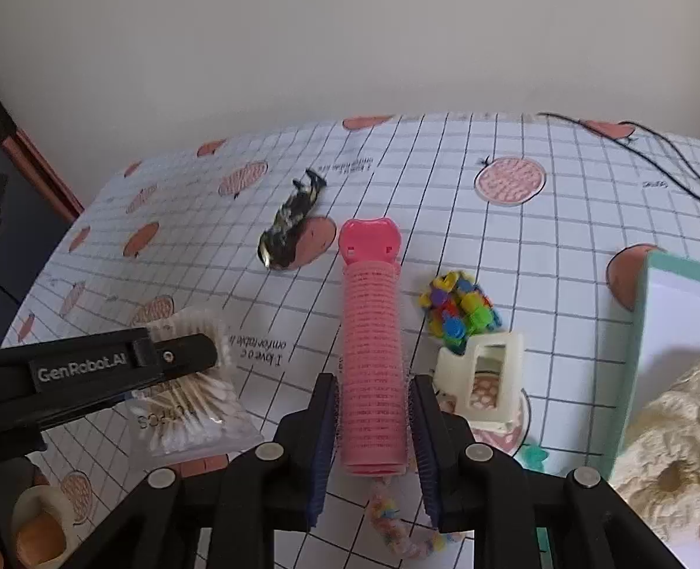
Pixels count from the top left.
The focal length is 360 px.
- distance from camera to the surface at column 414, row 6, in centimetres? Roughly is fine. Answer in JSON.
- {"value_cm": 32}
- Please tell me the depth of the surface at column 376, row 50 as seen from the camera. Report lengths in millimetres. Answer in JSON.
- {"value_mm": 385}
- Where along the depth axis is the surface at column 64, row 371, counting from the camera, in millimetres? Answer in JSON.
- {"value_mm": 78}
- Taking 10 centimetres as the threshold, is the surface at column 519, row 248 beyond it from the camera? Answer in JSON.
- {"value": true}
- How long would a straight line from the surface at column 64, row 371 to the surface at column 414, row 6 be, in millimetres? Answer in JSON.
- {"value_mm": 449}
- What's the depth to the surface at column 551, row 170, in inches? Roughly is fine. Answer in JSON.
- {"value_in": 11}
